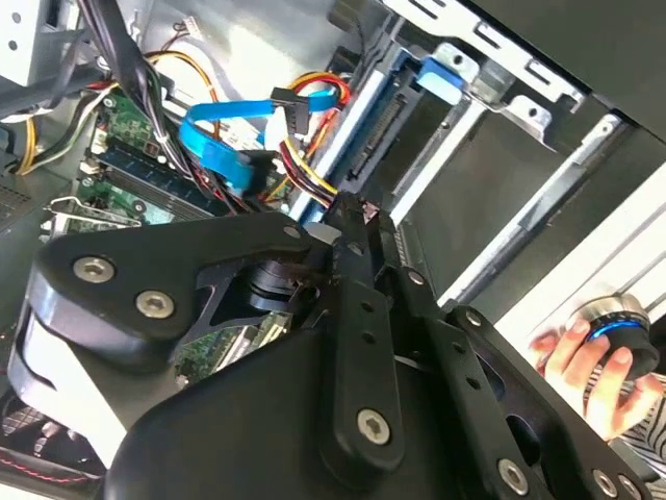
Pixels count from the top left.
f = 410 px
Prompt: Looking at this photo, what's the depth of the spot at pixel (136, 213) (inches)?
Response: 13.6 inches

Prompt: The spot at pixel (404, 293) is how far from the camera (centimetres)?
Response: 11.8 centimetres

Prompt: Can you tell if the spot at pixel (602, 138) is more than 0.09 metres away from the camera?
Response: yes

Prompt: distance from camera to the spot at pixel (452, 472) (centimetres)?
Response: 7.0 centimetres

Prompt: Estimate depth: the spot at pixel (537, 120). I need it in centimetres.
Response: 15.7 centimetres

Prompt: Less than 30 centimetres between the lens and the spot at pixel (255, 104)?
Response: yes

